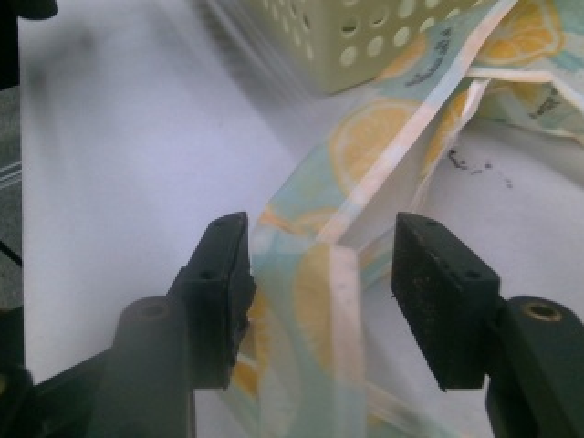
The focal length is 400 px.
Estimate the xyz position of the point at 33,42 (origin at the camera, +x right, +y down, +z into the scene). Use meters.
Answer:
(-0.192, -0.131, 0.289)

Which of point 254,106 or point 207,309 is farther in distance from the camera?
point 254,106

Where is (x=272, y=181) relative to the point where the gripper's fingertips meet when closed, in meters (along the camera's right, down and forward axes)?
(-0.016, -0.024, 0.071)

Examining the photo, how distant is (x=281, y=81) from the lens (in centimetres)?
22.5

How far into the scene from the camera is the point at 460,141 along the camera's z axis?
184mm

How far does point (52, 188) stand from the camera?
20.0cm

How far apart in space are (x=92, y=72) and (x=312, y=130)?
0.162 m

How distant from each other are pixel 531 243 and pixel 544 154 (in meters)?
0.048

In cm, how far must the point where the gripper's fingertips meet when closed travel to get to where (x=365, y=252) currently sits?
2.9

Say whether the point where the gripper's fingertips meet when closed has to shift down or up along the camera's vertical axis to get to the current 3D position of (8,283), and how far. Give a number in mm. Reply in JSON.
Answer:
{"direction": "down", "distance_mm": 162}

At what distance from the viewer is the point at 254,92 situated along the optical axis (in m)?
0.223

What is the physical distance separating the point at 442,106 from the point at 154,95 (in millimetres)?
162

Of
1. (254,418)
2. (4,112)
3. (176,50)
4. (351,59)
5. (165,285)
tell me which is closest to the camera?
(254,418)

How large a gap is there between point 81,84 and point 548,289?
27.3 cm

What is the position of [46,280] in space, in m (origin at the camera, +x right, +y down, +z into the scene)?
(-0.106, 0.026, 0.169)

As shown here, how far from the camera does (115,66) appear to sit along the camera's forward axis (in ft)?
0.840

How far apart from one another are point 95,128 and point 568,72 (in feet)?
0.775

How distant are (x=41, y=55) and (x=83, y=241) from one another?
7.14 inches

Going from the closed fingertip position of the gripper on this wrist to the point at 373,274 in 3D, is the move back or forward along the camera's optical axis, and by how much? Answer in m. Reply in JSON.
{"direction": "forward", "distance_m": 0.027}

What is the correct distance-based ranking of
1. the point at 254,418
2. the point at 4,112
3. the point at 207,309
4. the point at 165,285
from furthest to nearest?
the point at 4,112 → the point at 165,285 → the point at 254,418 → the point at 207,309

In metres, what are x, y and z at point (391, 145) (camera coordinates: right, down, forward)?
(0.035, -0.026, 0.141)

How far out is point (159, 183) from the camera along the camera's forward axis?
192mm

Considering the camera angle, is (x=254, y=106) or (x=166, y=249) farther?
(x=254, y=106)

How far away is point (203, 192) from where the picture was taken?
0.185m

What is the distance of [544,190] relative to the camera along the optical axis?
16.4 cm

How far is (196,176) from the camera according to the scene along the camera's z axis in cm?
19.2

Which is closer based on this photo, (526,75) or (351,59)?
(526,75)
